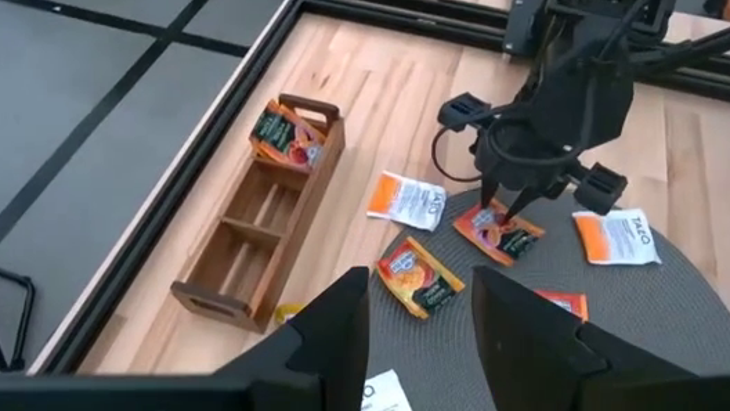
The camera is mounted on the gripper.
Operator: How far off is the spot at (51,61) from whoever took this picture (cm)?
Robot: roughly 189.0 centimetres
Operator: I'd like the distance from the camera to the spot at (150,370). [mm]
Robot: roughly 407 millimetres
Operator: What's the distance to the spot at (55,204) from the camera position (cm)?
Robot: roughly 150.9 centimetres
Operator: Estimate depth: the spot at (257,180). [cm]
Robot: roughly 48.5 centimetres
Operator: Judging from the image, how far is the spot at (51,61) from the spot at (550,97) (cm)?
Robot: roughly 219.4 centimetres
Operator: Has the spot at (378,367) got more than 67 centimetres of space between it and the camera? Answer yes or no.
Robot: no
